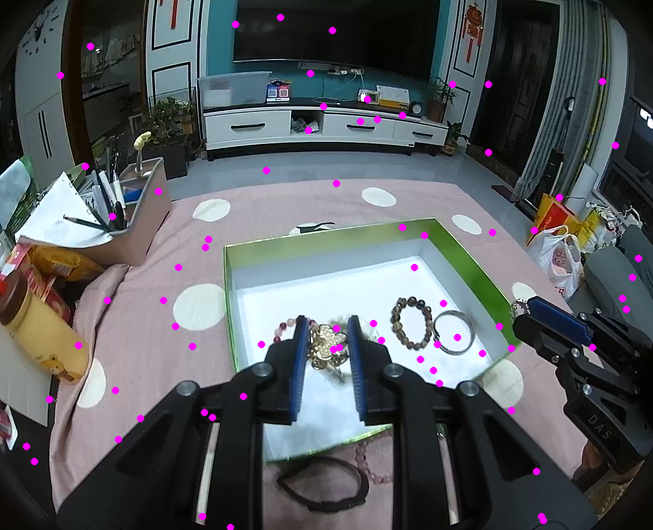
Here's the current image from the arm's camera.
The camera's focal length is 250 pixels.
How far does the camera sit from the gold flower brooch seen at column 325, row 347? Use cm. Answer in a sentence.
The camera sees the gold flower brooch seen at column 325, row 347 at a depth of 11.3 cm.

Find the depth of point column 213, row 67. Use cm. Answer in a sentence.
Point column 213, row 67 has a depth from the camera of 132.3 cm.

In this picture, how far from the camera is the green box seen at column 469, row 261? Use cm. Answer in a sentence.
The green box seen at column 469, row 261 has a depth from the camera of 27.3 cm.

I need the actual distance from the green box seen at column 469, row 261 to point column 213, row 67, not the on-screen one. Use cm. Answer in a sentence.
From the green box seen at column 469, row 261 to point column 213, row 67 it is 204.7 cm.

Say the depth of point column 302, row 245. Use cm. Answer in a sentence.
From the lens, point column 302, row 245 is about 27.7 cm away.

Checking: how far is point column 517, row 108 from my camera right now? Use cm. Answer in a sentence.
The distance between the lens and point column 517, row 108 is 195.2 cm.

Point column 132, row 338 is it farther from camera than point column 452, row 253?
No.

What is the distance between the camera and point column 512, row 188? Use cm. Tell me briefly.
Point column 512, row 188 sits 195.4 cm from the camera.

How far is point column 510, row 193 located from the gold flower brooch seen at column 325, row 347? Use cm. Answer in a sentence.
A straight line from point column 510, row 193 to the gold flower brooch seen at column 325, row 347 would be 252.3 cm long.

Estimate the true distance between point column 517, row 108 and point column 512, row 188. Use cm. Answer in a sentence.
The vector from point column 517, row 108 to point column 512, row 188 has a length of 120.6 cm.

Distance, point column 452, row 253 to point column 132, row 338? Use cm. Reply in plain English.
Straight-line distance, point column 452, row 253 to point column 132, row 338: 41.8 cm.

